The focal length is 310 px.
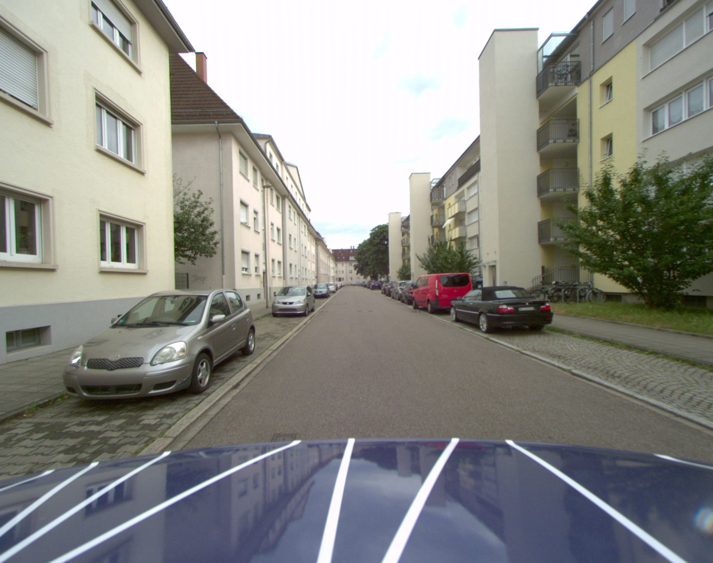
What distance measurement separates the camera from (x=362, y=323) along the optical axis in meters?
12.4

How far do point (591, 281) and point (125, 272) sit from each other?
2070cm

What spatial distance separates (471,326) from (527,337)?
240cm

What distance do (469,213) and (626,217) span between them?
25291 millimetres

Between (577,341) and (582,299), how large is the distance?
774 centimetres

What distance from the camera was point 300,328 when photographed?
1135 centimetres

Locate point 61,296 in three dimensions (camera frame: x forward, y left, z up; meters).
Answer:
(6.64, 6.47, -0.32)

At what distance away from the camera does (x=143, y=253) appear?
933 centimetres

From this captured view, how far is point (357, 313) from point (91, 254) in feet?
36.3

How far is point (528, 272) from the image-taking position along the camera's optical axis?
61.0ft

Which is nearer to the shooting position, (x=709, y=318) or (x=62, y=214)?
(x=62, y=214)

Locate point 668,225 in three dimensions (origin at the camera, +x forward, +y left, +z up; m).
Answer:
(8.66, -8.62, 1.54)

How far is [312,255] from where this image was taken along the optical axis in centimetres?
5279

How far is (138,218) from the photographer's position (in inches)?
362

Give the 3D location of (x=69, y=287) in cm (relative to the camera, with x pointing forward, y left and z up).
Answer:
(683, 648, -15)

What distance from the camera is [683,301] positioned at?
12485mm

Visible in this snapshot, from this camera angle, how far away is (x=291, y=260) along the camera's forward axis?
104 feet

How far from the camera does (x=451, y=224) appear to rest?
131 feet

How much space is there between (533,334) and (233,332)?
8351 millimetres

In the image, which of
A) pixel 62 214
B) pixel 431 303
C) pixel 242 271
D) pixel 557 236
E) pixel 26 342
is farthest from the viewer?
pixel 557 236

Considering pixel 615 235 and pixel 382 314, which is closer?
pixel 615 235

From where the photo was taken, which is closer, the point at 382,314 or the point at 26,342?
the point at 26,342

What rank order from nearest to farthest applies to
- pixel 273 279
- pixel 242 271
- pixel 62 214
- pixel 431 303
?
pixel 62 214, pixel 431 303, pixel 242 271, pixel 273 279
